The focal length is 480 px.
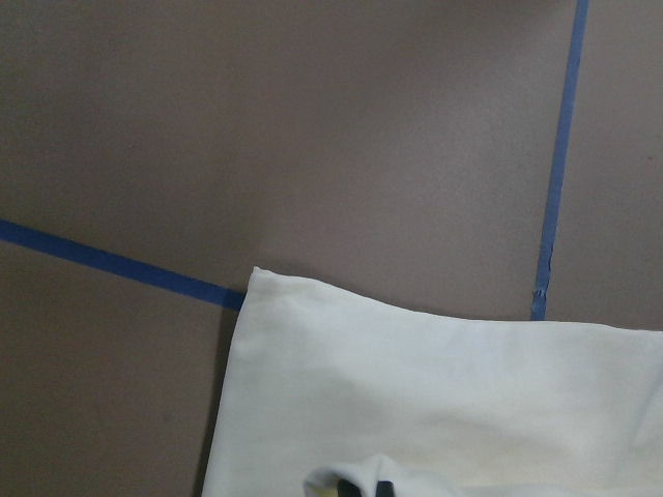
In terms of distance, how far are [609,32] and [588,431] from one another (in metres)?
0.29

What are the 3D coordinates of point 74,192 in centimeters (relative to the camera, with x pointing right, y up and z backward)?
(-13.8, 3.2, -25.7)

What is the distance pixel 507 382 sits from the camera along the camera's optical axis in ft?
0.94

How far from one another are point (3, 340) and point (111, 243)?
0.07 meters

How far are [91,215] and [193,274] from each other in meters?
0.06

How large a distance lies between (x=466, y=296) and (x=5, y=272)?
0.829 ft

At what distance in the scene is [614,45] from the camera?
0.37m

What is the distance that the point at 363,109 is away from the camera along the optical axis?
0.31 m

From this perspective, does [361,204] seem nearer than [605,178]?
Yes

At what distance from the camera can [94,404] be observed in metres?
0.24

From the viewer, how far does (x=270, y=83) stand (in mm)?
296

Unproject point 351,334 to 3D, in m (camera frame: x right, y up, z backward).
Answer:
(0.011, -0.047, -0.270)

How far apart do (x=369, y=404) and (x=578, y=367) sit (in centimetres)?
13.7

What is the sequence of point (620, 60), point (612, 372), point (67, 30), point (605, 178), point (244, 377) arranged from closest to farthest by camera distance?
point (244, 377) < point (67, 30) < point (612, 372) < point (605, 178) < point (620, 60)

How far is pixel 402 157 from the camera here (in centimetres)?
30.6

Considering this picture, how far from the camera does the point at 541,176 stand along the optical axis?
32.7 cm

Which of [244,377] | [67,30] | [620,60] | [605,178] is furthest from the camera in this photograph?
[620,60]

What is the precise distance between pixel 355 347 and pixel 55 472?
160mm

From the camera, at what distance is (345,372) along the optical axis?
26.6cm

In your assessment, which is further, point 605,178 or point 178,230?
point 605,178

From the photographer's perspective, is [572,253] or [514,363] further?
[572,253]

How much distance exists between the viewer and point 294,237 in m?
0.28

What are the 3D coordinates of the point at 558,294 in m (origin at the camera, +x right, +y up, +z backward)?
(0.145, -0.028, -0.307)
